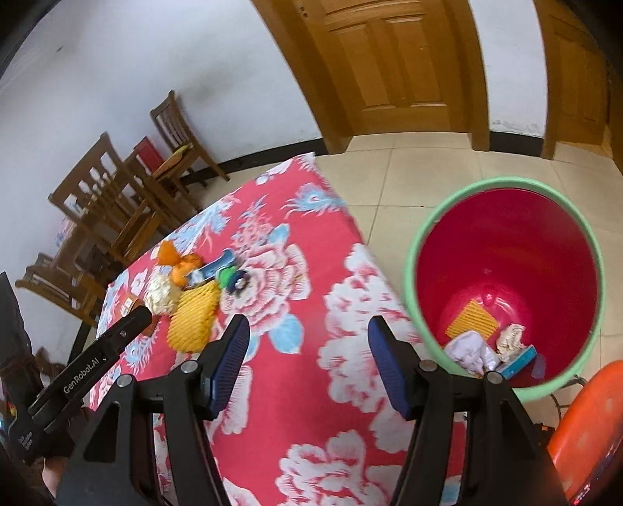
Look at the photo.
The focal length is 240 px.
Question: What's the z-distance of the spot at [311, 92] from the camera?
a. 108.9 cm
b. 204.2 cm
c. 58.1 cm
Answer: a

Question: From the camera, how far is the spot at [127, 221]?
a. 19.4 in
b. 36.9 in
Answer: b

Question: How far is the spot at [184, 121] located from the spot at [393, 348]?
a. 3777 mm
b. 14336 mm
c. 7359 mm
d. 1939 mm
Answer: d

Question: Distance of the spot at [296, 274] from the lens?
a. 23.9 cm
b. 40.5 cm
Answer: a

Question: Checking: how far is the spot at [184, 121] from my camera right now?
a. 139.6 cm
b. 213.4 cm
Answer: a

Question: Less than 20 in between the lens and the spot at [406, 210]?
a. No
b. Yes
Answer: a

